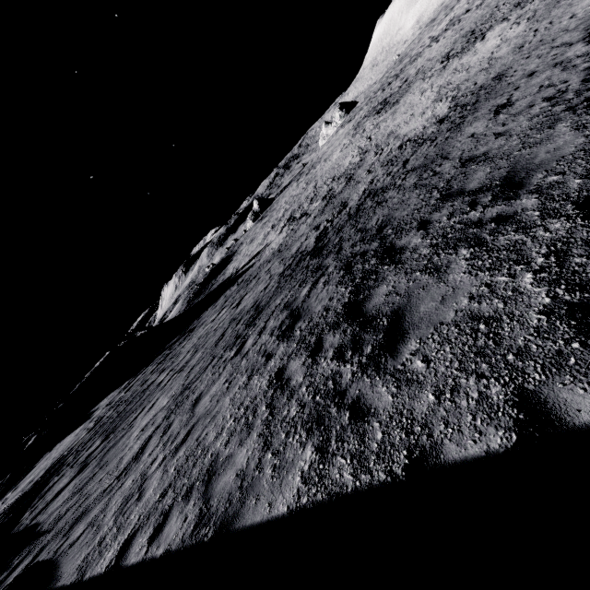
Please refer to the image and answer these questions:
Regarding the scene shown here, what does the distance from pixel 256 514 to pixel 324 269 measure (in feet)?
25.8

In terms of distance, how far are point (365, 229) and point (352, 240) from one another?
617 millimetres

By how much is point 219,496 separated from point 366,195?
48.9ft

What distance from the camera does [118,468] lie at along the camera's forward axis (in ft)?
30.2

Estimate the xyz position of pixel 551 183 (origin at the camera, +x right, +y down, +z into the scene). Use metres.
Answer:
(4.26, -1.84, 4.89)

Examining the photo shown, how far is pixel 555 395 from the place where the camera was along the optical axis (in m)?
2.47

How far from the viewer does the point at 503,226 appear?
4906mm

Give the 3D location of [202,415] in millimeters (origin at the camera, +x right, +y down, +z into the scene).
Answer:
(-2451, 3183, 7805)

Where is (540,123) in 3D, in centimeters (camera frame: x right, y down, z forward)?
(595, -414, 715)

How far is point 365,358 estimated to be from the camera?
4746mm

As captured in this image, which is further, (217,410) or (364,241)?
(364,241)

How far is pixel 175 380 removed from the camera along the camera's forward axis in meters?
13.5

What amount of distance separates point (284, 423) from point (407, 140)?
20089 mm

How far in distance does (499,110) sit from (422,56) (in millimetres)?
49244

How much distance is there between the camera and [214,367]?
34.9ft

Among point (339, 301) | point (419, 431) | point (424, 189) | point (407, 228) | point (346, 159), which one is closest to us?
point (419, 431)

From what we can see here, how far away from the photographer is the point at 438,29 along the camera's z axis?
55.6 meters

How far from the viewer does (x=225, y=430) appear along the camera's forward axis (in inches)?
244

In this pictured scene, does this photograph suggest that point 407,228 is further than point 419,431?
Yes

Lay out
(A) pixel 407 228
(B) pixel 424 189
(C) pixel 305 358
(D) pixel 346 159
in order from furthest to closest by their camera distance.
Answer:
(D) pixel 346 159 → (B) pixel 424 189 → (A) pixel 407 228 → (C) pixel 305 358

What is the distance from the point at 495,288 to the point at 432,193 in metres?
5.84

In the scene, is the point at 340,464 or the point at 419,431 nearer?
the point at 419,431

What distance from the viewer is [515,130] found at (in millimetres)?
7961
